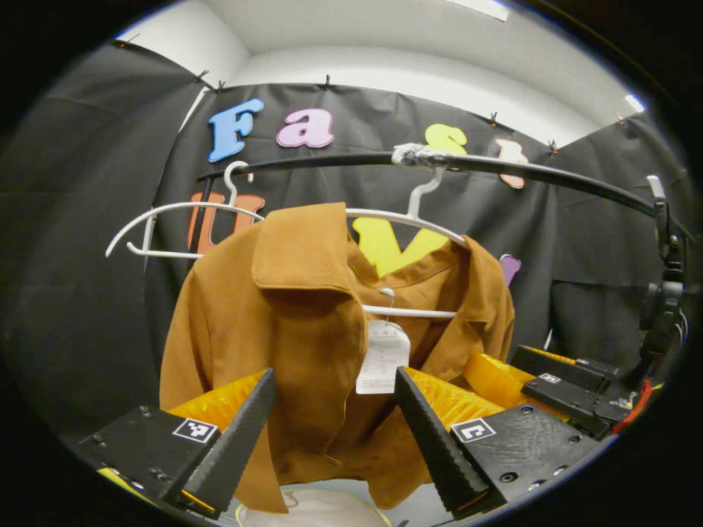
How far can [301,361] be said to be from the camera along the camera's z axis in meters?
0.165

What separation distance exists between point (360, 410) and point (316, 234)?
0.656ft

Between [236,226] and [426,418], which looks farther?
[236,226]

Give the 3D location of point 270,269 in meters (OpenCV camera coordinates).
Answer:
(-0.049, 0.004, 0.141)

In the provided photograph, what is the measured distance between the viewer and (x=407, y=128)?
74.3cm

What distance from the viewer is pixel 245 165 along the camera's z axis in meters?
0.327

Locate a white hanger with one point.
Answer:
[420,217]

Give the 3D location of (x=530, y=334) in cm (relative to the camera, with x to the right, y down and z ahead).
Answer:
(66.2, 29.0, 67.3)

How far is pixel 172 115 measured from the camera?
65.4 cm

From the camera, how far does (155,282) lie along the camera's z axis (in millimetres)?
704

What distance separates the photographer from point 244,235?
0.160 metres

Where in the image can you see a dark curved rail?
[537,173]

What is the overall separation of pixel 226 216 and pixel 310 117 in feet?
1.793

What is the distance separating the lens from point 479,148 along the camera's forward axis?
71.5 centimetres

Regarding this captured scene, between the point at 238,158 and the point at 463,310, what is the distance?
936mm

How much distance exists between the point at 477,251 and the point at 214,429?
0.244 metres

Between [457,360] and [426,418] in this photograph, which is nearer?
[426,418]

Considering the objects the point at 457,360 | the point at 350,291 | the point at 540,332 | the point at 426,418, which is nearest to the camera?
the point at 426,418

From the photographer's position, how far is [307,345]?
16.4 centimetres
